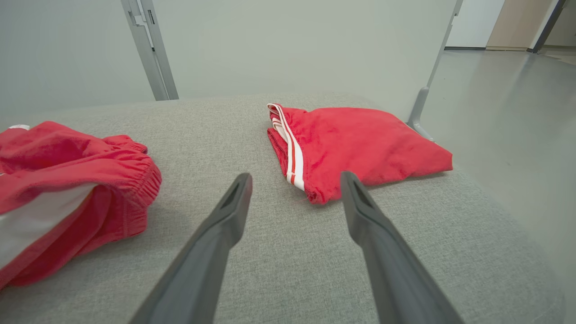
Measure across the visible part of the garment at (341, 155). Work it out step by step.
Actual size ≈ 21.3 cm
Edge pixels: (275, 152), (451, 161)
Size in pixels = √((451 - 275)² + (161 - 152)²) = 176 px
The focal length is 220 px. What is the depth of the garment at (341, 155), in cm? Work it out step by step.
Distance from the camera = focal length · actual size / size in pixels = 220 · 21.3 / 176 = 26.6 cm
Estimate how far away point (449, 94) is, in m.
2.094
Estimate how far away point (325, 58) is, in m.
0.769
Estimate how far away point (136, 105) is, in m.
0.423
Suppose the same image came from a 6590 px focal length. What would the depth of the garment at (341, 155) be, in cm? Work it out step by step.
Distance from the camera = focal length · actual size / size in pixels = 6590 · 21.3 / 176 = 797.5 cm
